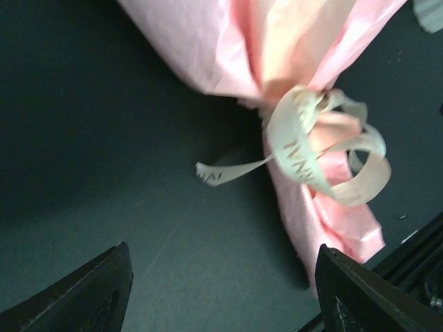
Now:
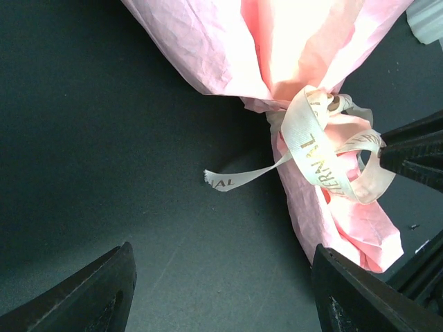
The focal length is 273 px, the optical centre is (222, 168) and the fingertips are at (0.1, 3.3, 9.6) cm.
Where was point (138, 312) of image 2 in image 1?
[132, 294]
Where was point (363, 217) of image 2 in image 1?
[346, 212]
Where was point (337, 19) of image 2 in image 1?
[327, 20]
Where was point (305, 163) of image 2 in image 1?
[287, 162]
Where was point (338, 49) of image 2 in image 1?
[328, 49]
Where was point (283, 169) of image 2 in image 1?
[272, 165]
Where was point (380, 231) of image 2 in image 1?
[362, 225]
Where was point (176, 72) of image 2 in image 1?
[169, 70]
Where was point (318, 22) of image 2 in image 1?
[309, 22]
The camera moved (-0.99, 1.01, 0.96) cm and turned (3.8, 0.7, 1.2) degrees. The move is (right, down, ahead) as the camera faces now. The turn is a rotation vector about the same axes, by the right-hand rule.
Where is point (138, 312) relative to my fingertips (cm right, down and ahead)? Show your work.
Same point in image 1: (132, 294)
Lens distortion: small
Corrected for the turn = (132, 294) rotated by (-3.8, -0.7, -1.2) degrees = (128, 319)
Parallax in x = 128 - 138 = -10 px
Pixels from centre = 128 - 222 = -94 px
Depth = (focal length · move right - pixels from centre · move ahead) / parallax = (273 · (-0.99) - (-94) · 0.96) / (-10) = (-270.27 - (-90.24)) / (-10) = -180.03 / (-10) = 18.0 cm
Right of the camera = (x - centre x) · depth / focal length = (138 - 222) · 18.0 / 273 = -5.5 cm
Down from the camera = (y - centre y) · depth / focal length = (312 - 168) · 18.0 / 273 = 9.5 cm
From the fingertips = (right, down, depth) - fingertips = (-5.5, 9.5, 18.0) - (0.1, 3.3, 9.6) = (-5.6, 6.2, 8.4) cm
Would the fingertips close on that exact spot? no
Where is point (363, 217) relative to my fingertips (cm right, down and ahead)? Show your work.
Same point in image 1: (346, 212)
Lens distortion: small
Corrected for the turn = (346, 212) rotated by (-3.8, -0.7, -1.2) degrees = (345, 228)
Parallax in x = 345 - 363 = -18 px
Pixels from centre = 345 - 222 = 123 px
Depth = (focal length · move right - pixels from centre · move ahead) / parallax = (273 · (-0.99) - 123 · 0.96) / (-18) = (-270.27 - 118.08) / (-18) = -388.35 / (-18) = 21.6 cm
Right of the camera ≈ 11.3 cm
Down from the camera ≈ 4.0 cm
From the fingertips = (right, down, depth) - fingertips = (11.3, 4.0, 21.6) - (0.1, 3.3, 9.6) = (11.2, 0.7, 12.0) cm
Would the fingertips close on that exact spot? no
